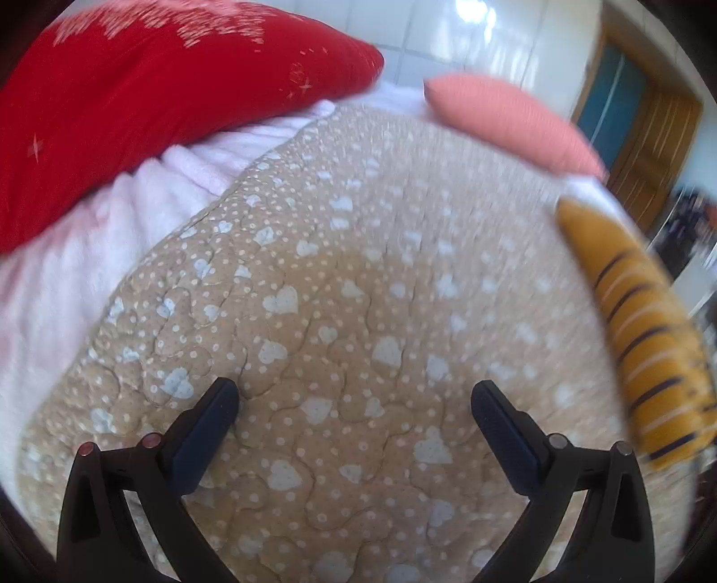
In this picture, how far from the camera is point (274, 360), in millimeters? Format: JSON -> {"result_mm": 107}
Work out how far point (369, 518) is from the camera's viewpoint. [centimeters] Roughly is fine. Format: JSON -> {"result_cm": 7}
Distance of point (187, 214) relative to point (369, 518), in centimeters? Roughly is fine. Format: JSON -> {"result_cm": 19}
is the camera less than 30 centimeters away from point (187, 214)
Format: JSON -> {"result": true}
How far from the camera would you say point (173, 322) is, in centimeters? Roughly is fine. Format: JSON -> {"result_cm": 11}
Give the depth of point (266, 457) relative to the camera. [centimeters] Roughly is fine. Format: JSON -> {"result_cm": 8}
